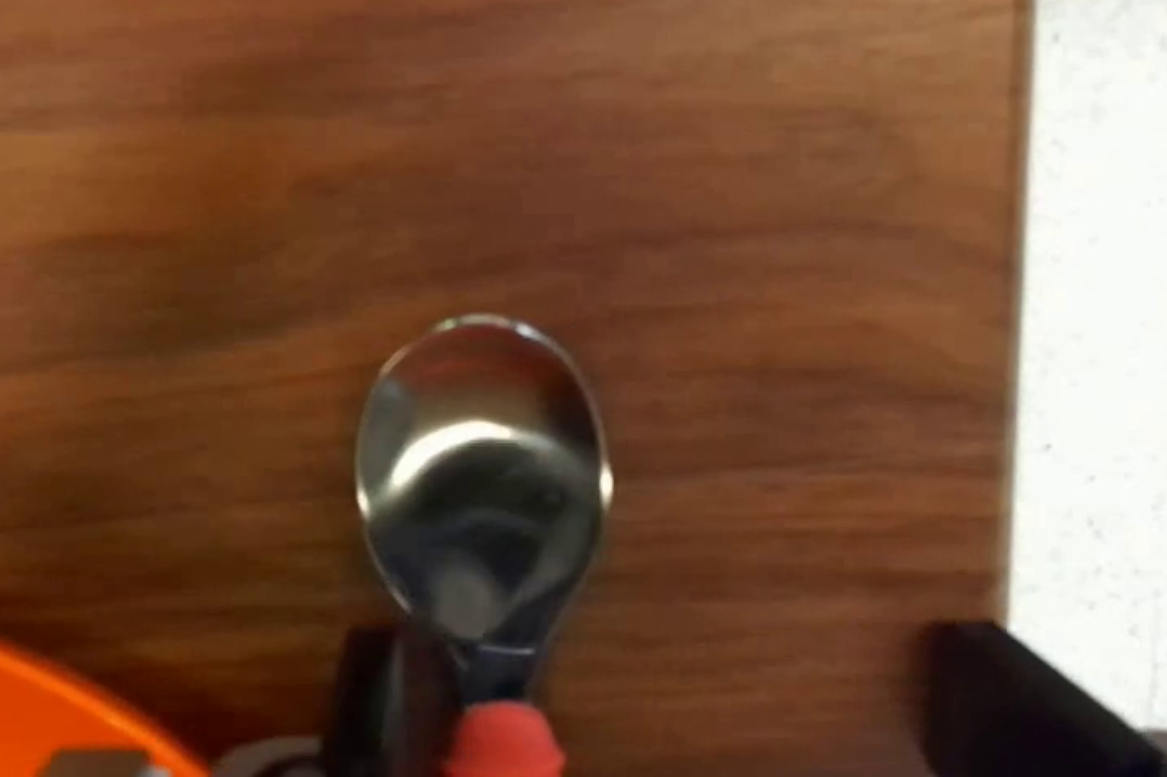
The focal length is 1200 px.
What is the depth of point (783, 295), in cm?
14.9
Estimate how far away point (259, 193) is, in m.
0.147
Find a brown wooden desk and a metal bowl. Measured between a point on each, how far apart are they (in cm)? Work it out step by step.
Brown wooden desk: at (797, 278), depth ≈ 14.9 cm
Metal bowl: at (483, 476), depth ≈ 15.0 cm
Offset across the image ≈ 4.6 cm
Depth offset = 15.0 - 14.9 = 0.1 cm
Distance = √(offset across the image² + depth offset²) = √(4.6² + 0.1²) = 4.6 cm
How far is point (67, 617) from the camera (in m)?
0.163
